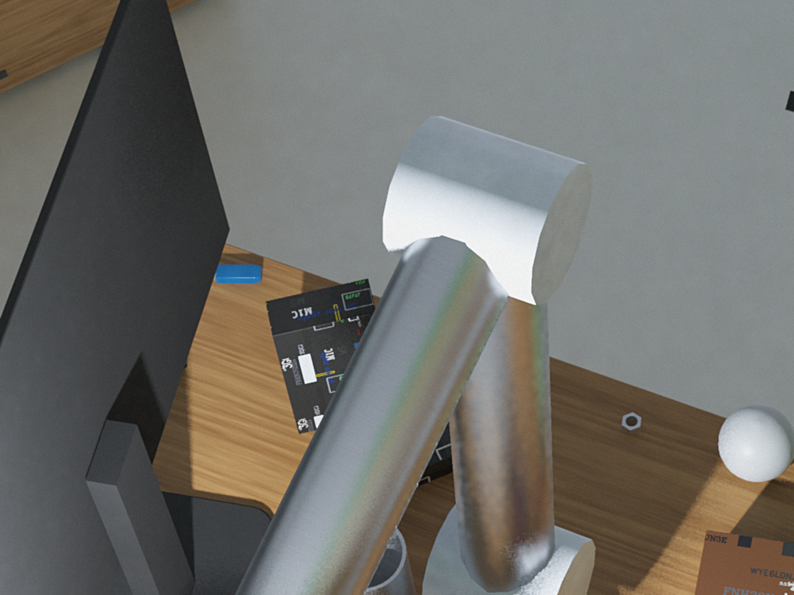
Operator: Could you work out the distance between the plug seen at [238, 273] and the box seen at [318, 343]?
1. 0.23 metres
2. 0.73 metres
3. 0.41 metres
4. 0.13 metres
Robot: 1. 0.23 metres
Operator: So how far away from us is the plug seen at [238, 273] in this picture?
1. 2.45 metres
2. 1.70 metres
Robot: 1. 2.45 metres
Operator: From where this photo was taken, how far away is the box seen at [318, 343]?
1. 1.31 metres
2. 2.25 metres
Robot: 2. 2.25 metres
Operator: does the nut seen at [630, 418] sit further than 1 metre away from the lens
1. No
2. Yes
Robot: 2. Yes
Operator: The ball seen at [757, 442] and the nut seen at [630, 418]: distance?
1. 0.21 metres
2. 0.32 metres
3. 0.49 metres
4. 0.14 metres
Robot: 4. 0.14 metres
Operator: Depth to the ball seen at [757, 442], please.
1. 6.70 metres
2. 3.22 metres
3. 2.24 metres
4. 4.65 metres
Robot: 3. 2.24 metres
